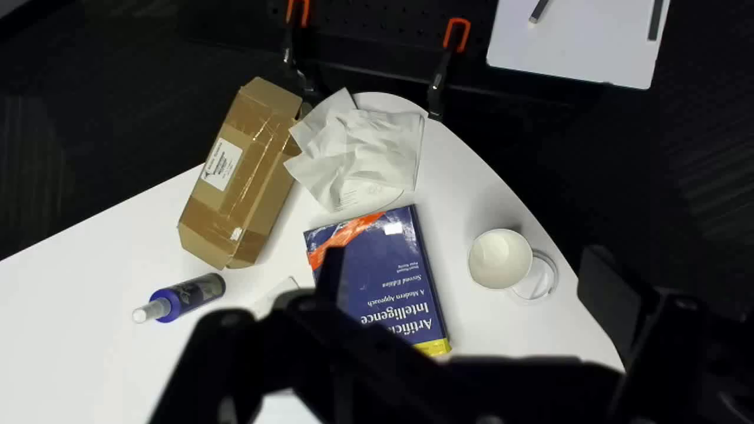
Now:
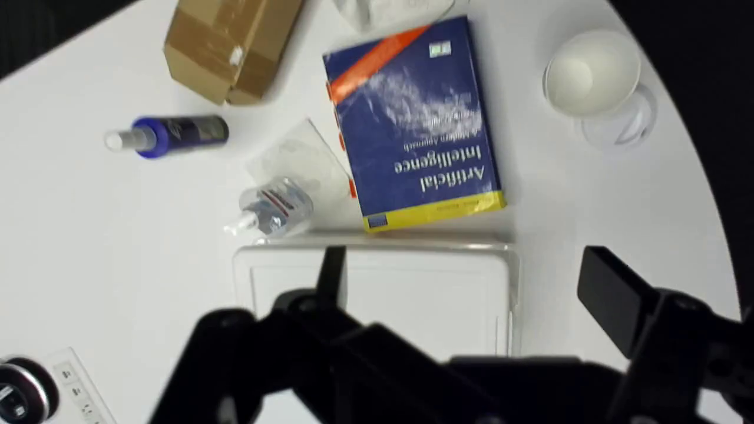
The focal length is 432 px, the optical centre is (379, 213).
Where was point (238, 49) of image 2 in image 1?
[238, 229]
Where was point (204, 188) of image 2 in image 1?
hidden
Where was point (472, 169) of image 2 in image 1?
[422, 321]
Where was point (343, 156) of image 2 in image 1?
hidden
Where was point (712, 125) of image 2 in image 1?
[636, 248]
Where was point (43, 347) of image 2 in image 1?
out of view
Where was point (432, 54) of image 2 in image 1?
[387, 232]
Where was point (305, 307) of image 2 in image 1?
on the gripper
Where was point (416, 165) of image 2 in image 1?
[378, 317]
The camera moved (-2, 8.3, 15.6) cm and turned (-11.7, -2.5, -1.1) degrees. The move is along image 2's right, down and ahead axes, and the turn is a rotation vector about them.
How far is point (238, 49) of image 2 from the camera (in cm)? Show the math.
Match in image 1: (238, 229)
Lens distortion: small
With the camera's turn undone = (238, 229) rotated by (11.7, 2.5, 1.1) degrees = (257, 138)
Shift in y = 138 - 49 = 89 px
Pixels from centre = 138 - 213 = -75 px
Depth = (focal length * move down - pixels from centre * move ahead) / shift = (432 * 8.3 - (-75) * 15.6) / 89 = (3585.6 - (-1170)) / 89 = 4755.6 / 89 = 53.4 cm
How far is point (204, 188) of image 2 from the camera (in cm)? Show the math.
Match in image 1: hidden, so can't triangulate
Depth by eye: about 65.0 cm
